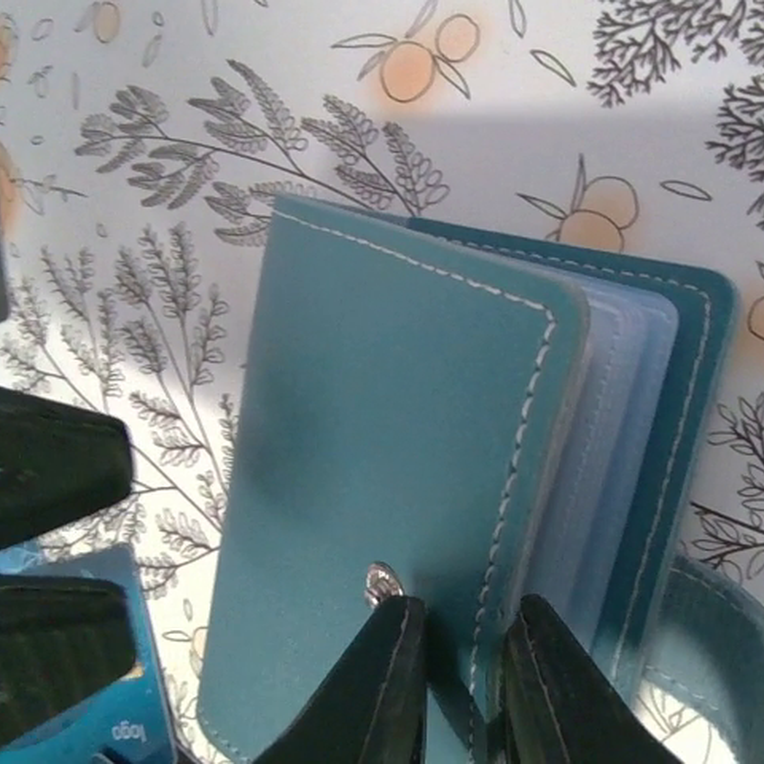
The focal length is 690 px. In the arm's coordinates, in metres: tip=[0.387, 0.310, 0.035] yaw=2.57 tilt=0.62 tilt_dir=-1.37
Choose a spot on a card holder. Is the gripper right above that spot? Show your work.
Card holder: at (416, 357)
Going straight down, the gripper lands at: (473, 631)
Gap right in the image ≈ -0.005 m
Gap up in the image ≈ 0.038 m
Image right, in the arm's axes = (cos(yaw), sin(yaw)) = (cos(2.57), sin(2.57)) = (-0.841, 0.541)
Image up, in the arm's axes = (-sin(yaw), cos(yaw)) = (-0.541, -0.841)
Move = gap right * image right + gap up * image up = -0.005 * (-0.841, 0.541) + 0.038 * (-0.541, -0.841) = (-0.016, -0.035) m
Target = tip + move = (0.387, 0.310) + (-0.016, -0.035) = (0.371, 0.275) m
Length of the move = sqrt((-0.016)^2 + (-0.035)^2) = 0.038 m
Lined up (within 0.02 m)? 0.038 >= 0.02, so no
